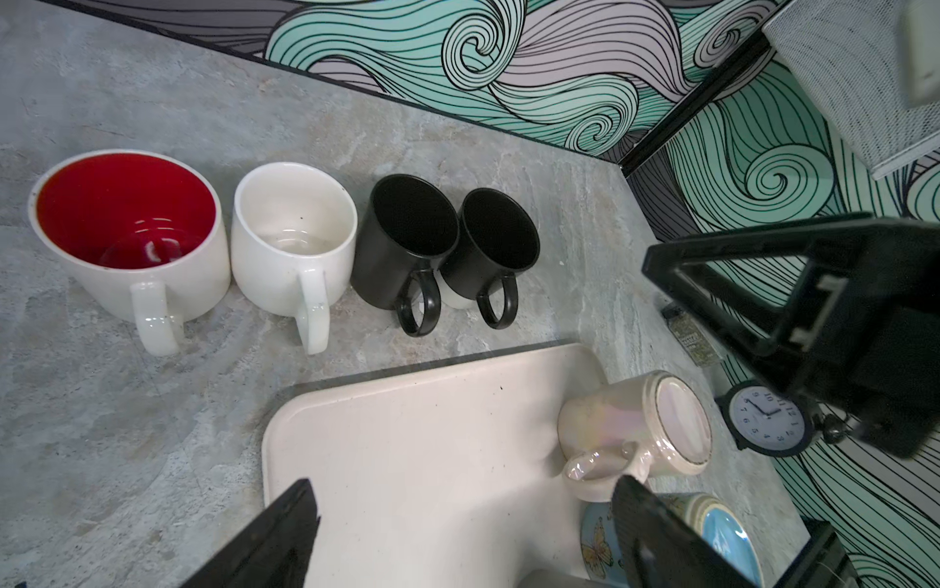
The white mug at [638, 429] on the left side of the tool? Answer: No.
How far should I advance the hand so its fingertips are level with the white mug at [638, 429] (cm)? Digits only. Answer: 14.6
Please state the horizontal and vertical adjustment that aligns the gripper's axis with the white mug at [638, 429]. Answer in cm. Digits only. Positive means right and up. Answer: (15.4, -13.2)
